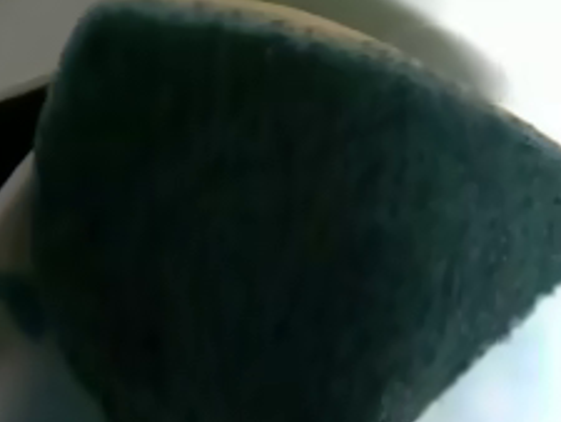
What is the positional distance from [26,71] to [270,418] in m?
0.05

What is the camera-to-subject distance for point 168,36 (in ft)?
0.29

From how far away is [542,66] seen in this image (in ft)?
0.38

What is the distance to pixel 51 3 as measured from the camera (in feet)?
0.31

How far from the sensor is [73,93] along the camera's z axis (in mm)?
91

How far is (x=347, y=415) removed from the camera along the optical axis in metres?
0.08

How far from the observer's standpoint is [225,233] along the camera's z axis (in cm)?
8.6

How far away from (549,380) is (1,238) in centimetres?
8.3

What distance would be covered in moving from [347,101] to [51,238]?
38mm

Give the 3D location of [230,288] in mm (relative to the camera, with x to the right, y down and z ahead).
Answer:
(-5, 8, 85)

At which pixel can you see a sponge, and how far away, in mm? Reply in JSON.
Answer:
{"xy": [285, 258], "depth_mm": 85}

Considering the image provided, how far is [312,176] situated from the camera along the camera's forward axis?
0.09 meters

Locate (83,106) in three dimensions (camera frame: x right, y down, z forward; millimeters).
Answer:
(-22, -12, 91)

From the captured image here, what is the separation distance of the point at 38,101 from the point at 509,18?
63mm

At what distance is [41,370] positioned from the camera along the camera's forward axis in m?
0.10
